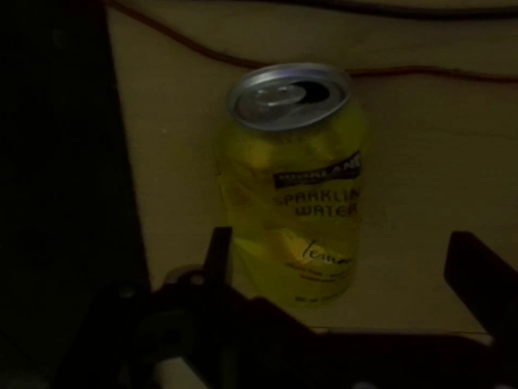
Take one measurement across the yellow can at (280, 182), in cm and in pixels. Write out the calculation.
Real size ≈ 6.6 cm
Edge pixels: (217, 179), (361, 188)
Size in the image = √((361 − 217)² + (188 − 179)²) = 144 px
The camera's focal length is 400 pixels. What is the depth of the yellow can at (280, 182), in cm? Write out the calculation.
Depth = focal length × real size / size in the image = 400 × 6.6 / 144 = 18.3 cm
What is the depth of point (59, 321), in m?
0.34
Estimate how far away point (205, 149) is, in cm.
21.8
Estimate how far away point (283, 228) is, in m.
0.19
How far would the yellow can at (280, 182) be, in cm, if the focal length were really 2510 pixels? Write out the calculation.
Depth = focal length × real size / size in the image = 2510 × 6.6 / 144 = 115.0 cm
